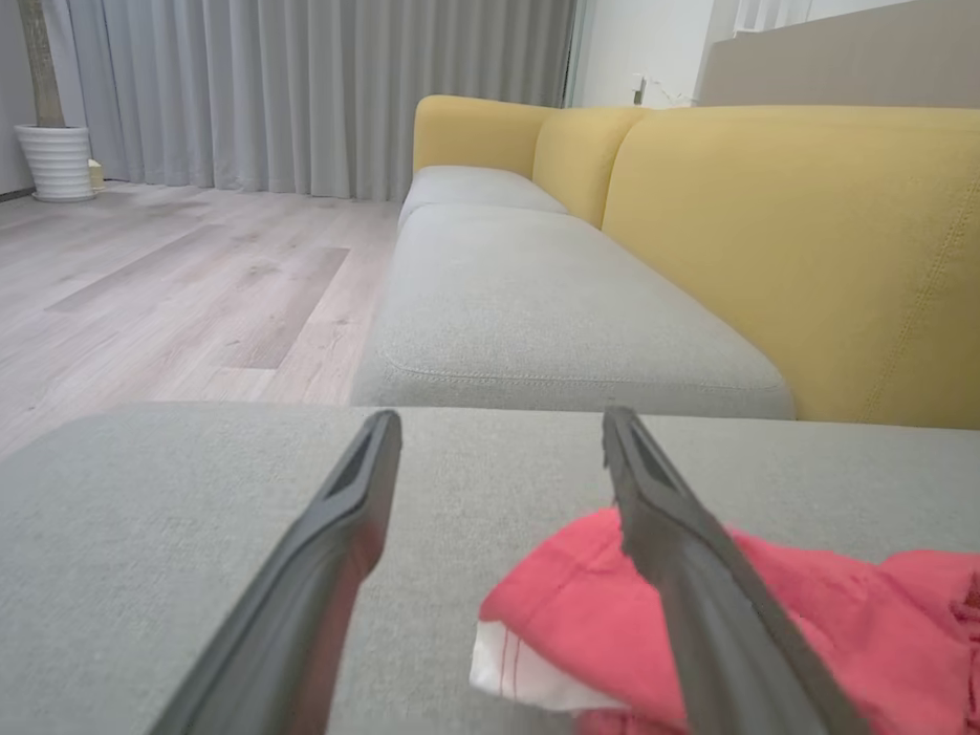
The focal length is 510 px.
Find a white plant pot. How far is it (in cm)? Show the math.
Location: (56, 160)
Endpoints: (28, 166), (89, 158)
Span in the image = sqrt((89 - 28)^2 + (166 - 158)^2) = 62 px
Actual span ≈ 29.8 cm
Distance from the camera = focal length * actual span / span in the image = 510 * 29.8 / 62 = 245.1 cm
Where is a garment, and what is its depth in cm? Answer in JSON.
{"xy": [927, 619], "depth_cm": 20.1}
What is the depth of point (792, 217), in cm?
76.2
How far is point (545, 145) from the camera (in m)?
2.438
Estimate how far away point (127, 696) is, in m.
0.202
